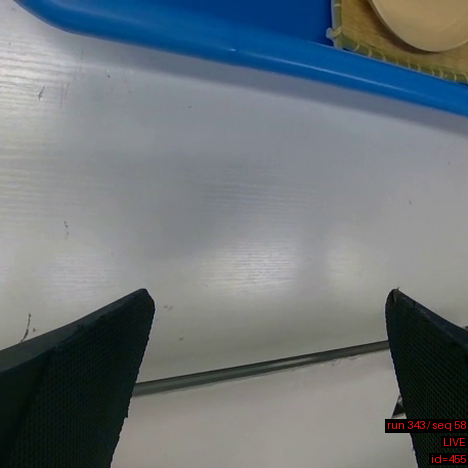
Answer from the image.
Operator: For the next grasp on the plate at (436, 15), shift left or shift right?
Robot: Right.
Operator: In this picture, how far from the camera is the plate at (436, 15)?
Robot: Roughly 389 millimeters.
